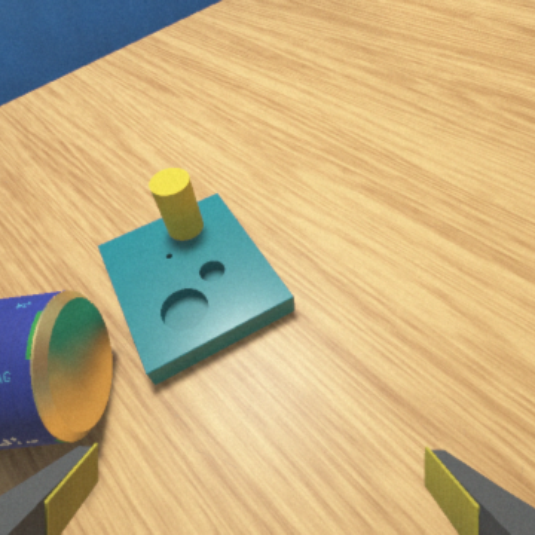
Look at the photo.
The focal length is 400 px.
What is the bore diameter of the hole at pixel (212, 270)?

approx. 1.7 cm

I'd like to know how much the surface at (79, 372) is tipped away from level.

approx. 90°

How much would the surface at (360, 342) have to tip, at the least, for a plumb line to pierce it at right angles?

approx. 0°

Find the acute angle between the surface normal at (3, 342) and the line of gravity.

approx. 8°

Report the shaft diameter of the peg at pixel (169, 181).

approx. 2.6 cm

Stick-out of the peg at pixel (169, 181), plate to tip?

approx. 4.2 cm

